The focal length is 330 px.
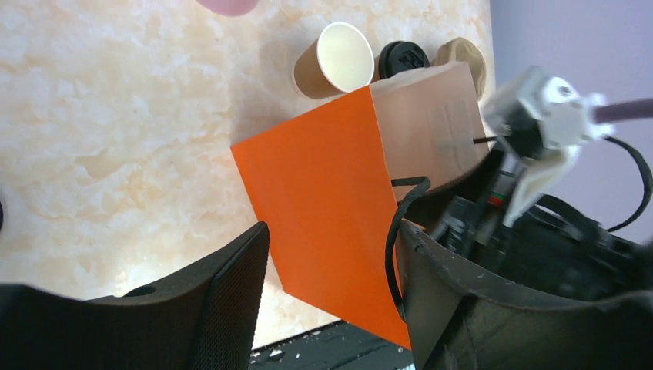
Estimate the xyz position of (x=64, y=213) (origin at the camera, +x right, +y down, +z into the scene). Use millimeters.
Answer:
(-266, 29, 326)

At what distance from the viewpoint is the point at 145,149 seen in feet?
1.208

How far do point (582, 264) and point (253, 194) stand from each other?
1.097 ft

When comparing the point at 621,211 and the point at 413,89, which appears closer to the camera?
the point at 413,89

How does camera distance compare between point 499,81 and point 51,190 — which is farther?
point 499,81

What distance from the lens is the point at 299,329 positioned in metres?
0.469

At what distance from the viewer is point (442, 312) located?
0.088 m

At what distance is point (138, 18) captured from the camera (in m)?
0.369

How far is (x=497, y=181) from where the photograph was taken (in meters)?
0.204

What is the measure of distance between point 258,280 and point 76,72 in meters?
0.348

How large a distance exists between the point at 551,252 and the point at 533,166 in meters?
0.060

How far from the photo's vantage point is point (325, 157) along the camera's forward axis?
26.2 centimetres

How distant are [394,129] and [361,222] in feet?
0.325

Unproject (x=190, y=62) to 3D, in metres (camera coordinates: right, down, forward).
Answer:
(-0.171, -0.148, 0.399)

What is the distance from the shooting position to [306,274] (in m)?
0.366

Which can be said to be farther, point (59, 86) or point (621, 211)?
point (621, 211)

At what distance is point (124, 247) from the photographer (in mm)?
354
